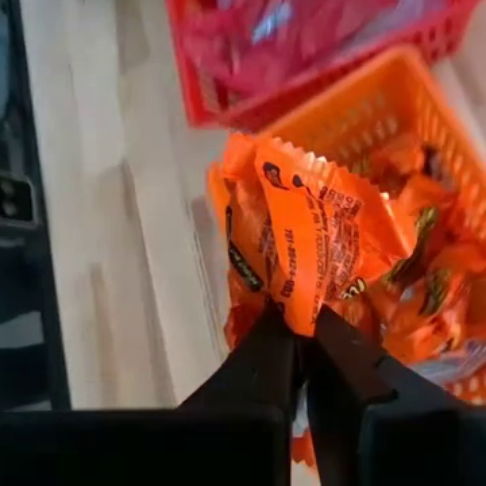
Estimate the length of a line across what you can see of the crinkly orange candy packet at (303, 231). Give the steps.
True size ~ 3.4 cm
Opposite edges: (273, 298), (335, 164)
Size in the image = sqrt((335 - 273)**2 + (298 - 164)**2) = 148 px
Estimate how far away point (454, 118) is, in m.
0.173
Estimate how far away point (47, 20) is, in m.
0.403
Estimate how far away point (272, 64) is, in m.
0.229
